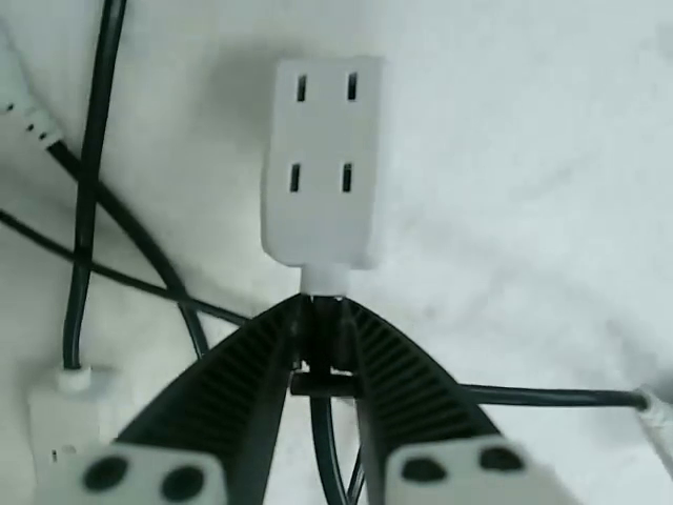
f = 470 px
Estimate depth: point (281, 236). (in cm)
About 13.4 centimetres
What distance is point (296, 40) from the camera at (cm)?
About 13.4 centimetres
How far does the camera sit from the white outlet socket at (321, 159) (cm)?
About 13.3 centimetres
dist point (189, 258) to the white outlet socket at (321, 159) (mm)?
About 60 millimetres
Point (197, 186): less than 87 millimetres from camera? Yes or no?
No
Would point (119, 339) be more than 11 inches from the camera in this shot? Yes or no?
No
